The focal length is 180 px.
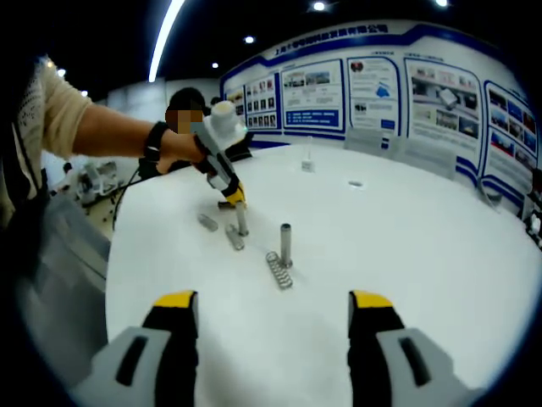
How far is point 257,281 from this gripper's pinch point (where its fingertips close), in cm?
7.2

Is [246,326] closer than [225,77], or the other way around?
[246,326]

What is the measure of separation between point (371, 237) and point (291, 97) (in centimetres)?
282.3

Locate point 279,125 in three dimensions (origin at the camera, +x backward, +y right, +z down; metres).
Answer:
(-2.853, 0.088, -1.466)

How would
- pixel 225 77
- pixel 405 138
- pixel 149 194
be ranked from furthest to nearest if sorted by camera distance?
pixel 225 77, pixel 405 138, pixel 149 194

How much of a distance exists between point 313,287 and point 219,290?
10.5 centimetres

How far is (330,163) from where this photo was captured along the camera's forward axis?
67.4 centimetres

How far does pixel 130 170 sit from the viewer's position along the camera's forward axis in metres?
3.05

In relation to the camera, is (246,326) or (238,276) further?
(238,276)

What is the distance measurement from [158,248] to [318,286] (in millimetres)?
247

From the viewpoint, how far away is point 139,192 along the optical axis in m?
0.51

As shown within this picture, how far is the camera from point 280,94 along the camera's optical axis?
2.54m

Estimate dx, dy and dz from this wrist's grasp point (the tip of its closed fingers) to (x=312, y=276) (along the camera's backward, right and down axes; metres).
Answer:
(-0.068, 0.040, 0.016)

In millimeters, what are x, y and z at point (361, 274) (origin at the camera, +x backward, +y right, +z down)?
(-187, 106, 78)

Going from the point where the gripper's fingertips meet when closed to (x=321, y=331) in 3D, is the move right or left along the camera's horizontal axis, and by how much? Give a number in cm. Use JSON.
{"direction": "right", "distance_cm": 3.9}

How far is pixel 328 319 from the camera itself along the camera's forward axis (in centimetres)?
14.2

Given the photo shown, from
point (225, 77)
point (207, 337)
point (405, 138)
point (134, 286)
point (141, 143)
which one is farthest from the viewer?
point (225, 77)

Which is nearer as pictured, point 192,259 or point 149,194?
point 192,259

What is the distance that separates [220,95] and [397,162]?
189.10 inches

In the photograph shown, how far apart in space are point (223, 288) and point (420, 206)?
453mm

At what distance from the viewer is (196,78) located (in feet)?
10.78

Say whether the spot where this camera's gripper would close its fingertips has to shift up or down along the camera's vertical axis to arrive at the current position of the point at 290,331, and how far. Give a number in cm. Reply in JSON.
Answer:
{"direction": "down", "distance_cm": 4.9}

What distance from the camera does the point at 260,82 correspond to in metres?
2.77

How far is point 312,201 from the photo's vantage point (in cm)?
36.9

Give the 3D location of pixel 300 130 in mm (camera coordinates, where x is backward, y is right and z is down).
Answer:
(-2562, 409, -1235)

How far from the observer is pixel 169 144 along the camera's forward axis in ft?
0.76

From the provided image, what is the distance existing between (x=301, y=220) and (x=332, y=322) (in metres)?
0.19
